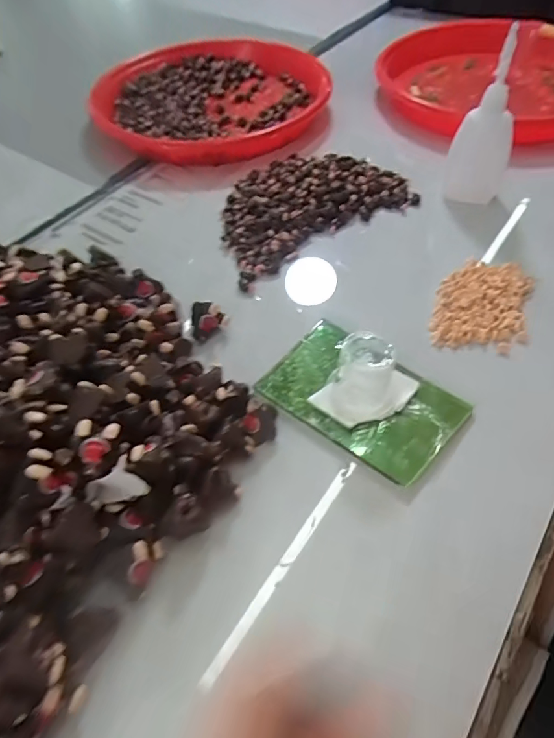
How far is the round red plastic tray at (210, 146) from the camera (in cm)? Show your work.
Opposite edges: (88, 95), (332, 95)
Actual span ≈ 24.9 cm
Span in the image = 332 − 88 = 244 px
Focal length ≈ 460 px
Depth = focal length × actual span ÷ span in the image = 460 × 24.9 ÷ 244 = 46.9 cm
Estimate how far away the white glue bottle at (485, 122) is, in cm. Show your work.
Opposite edges: (518, 22), (457, 203)
Actual span ≈ 14.1 cm
Span in the image = √((518 − 457)² + (203 − 22)²) = 191 px
Depth = focal length × actual span ÷ span in the image = 460 × 14.1 ÷ 191 = 34.0 cm
